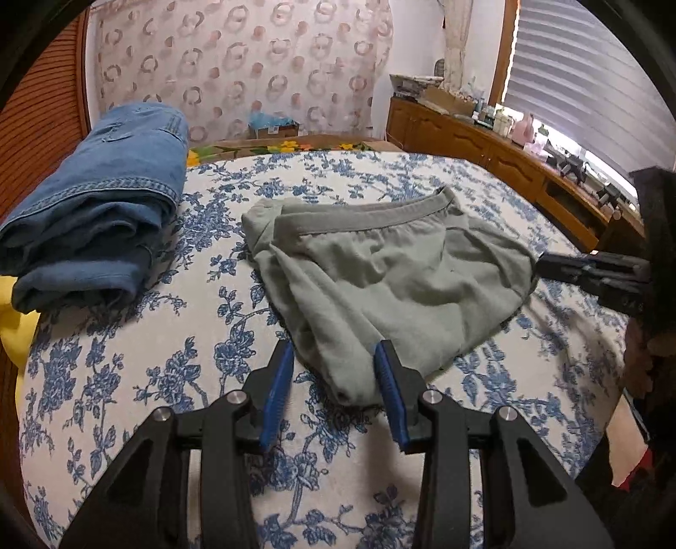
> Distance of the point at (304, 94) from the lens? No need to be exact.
63 inches
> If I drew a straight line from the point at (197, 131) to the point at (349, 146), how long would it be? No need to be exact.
48 inches
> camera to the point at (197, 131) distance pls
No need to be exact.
59 inches
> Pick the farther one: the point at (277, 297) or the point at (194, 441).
The point at (277, 297)
